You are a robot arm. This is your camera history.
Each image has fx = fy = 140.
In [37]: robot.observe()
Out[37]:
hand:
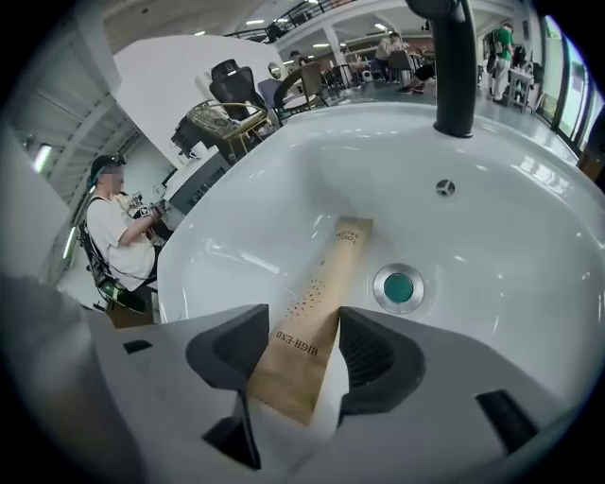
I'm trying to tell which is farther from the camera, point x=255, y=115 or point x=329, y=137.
point x=255, y=115

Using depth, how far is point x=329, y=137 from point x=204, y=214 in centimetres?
21.1cm

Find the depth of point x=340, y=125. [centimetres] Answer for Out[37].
17.0cm

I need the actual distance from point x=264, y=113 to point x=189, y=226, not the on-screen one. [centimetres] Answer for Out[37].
103.5cm

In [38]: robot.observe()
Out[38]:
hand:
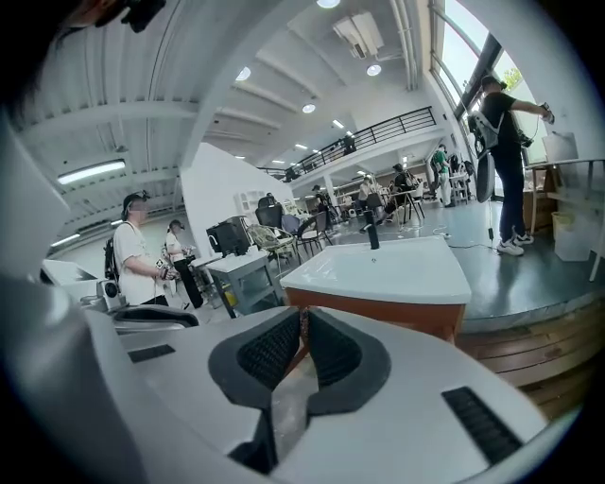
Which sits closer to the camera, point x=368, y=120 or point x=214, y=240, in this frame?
point x=214, y=240

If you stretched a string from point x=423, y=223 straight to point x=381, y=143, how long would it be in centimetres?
386.3cm

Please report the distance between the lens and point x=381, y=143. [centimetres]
436.0cm

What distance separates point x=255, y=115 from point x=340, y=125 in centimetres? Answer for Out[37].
95.3cm

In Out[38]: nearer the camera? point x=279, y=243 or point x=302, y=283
point x=302, y=283

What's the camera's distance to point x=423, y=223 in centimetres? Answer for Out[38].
225.3cm

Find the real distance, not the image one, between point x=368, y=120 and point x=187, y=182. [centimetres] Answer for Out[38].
613.9cm

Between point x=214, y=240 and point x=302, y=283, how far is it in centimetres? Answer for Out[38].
280.1cm

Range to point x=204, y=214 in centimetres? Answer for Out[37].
19.2cm

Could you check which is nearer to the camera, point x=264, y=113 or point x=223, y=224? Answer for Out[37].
point x=223, y=224

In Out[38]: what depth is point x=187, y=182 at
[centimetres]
245.4cm

